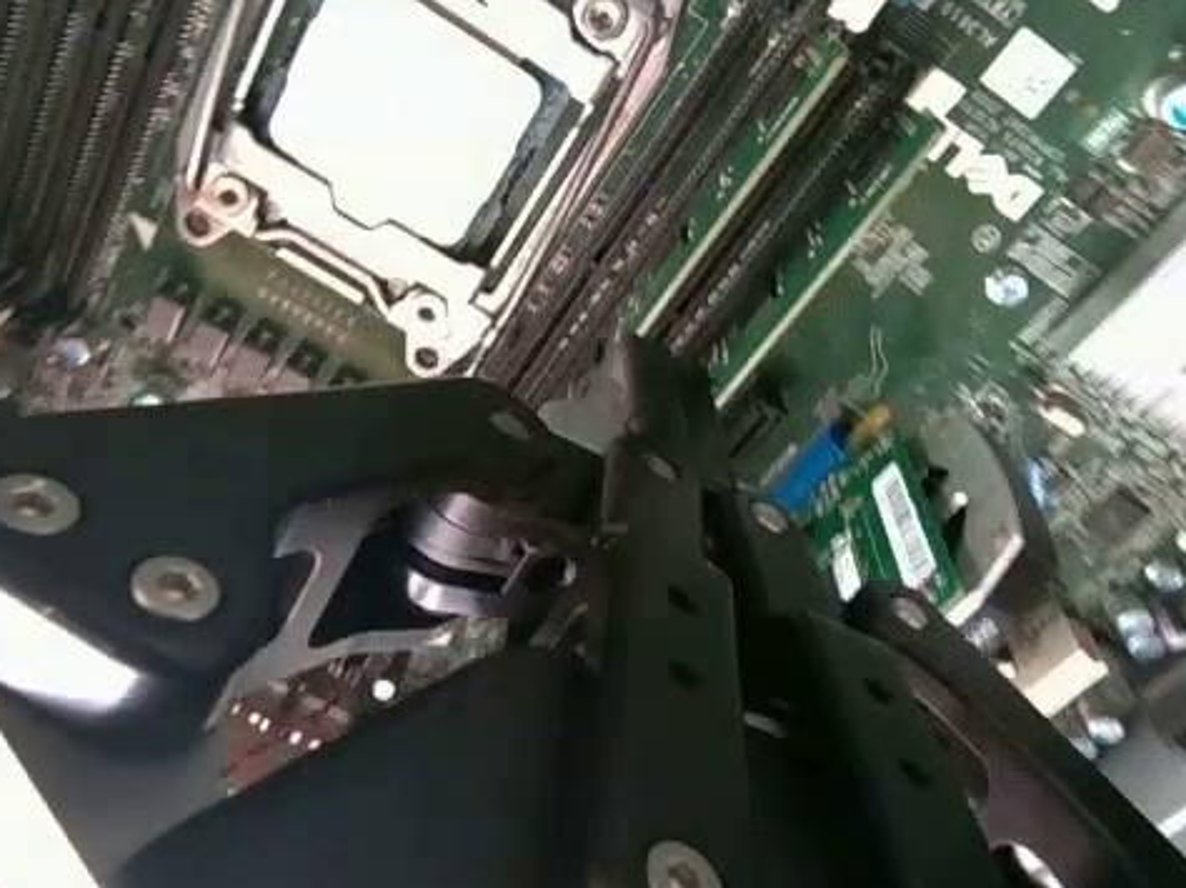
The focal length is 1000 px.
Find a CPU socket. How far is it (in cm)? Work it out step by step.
Location: (429, 71)
Edge pixels: (214, 44), (593, 174)
Size in the image = √((593 - 214)² + (174 - 44)²) = 401 px
Physical size ≈ 7.7 cm
Distance = focal length · physical size / size in the image = 1000 · 7.7 / 401 = 19.2 cm
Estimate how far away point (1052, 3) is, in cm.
17.6
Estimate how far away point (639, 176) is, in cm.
19.7
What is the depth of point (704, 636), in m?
0.09
